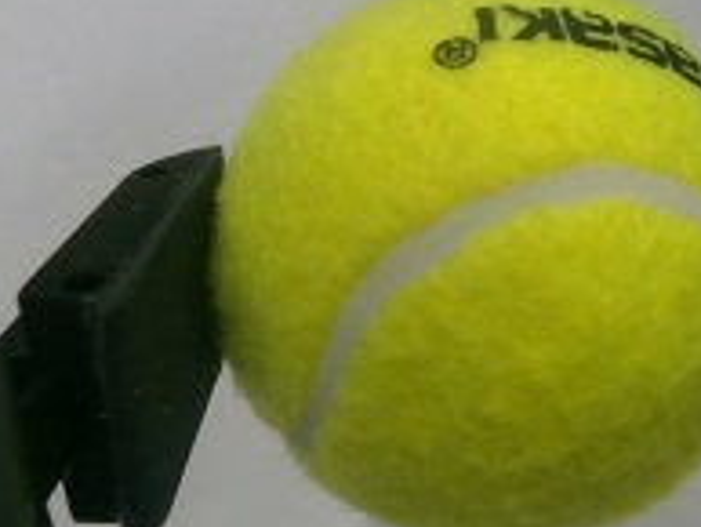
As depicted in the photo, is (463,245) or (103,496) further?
(103,496)

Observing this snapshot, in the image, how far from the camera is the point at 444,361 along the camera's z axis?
63mm

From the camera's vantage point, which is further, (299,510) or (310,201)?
(299,510)

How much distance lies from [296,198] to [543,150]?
2.1cm

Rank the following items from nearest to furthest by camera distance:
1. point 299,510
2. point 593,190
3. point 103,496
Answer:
point 593,190 → point 103,496 → point 299,510

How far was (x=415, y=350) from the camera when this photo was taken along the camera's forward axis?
6.3 centimetres

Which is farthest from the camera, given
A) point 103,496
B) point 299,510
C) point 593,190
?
point 299,510

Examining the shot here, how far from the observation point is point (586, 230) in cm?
5.9

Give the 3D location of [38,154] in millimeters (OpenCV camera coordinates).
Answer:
(-94, -33, 253)

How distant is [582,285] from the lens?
0.06 meters

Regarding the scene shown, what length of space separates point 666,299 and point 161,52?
0.784 ft

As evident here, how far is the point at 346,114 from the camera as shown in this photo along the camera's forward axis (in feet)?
0.22

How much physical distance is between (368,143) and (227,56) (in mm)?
218

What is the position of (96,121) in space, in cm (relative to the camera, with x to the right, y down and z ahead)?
(-7.9, -4.5, 25.9)

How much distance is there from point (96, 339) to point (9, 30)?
23.7 cm

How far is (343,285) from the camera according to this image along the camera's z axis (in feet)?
0.21

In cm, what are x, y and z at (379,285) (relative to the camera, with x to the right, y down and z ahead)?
(0.3, 0.2, 6.3)

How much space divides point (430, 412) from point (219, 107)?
8.31 inches

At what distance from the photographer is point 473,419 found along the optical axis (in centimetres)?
6.5

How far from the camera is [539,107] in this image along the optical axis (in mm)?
62

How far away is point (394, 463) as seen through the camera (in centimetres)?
6.9

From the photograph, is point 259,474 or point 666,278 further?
point 259,474
